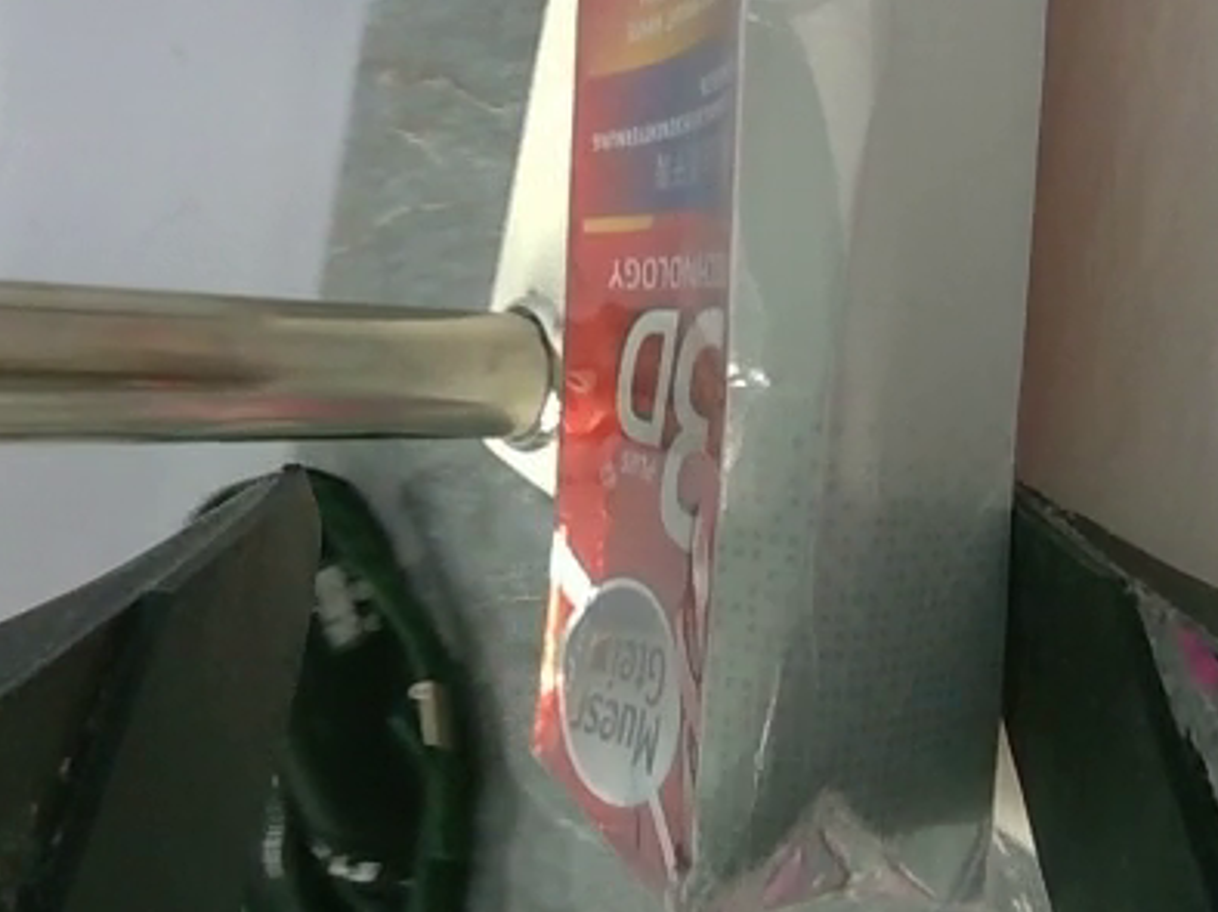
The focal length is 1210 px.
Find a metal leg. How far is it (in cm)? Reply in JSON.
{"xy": [78, 353], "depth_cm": 18.3}
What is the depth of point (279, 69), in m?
0.522
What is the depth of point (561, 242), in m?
0.232
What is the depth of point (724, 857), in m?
0.123
